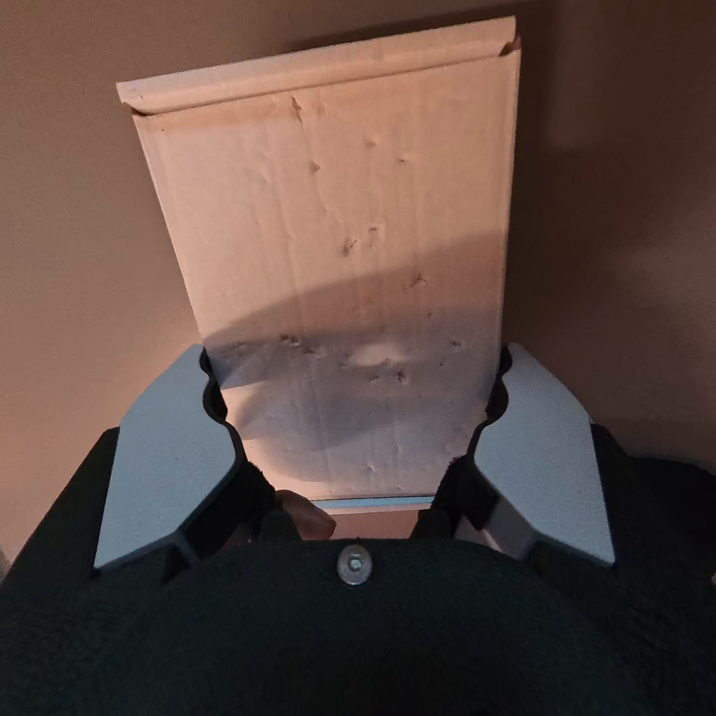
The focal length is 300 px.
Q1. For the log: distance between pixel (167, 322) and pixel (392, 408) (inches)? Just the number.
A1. 5.7

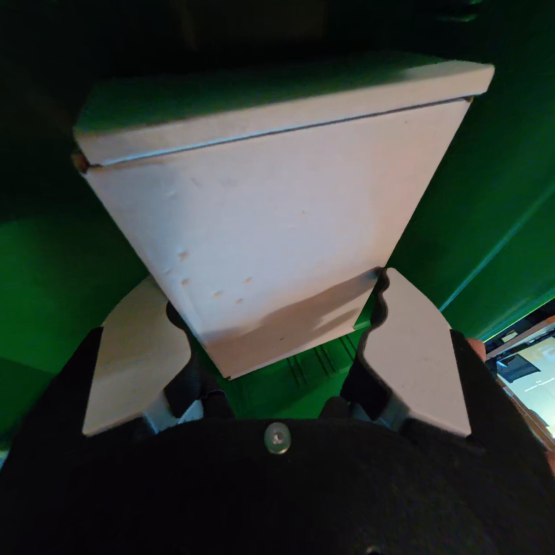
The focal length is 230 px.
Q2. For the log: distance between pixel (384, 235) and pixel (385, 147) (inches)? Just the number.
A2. 1.6

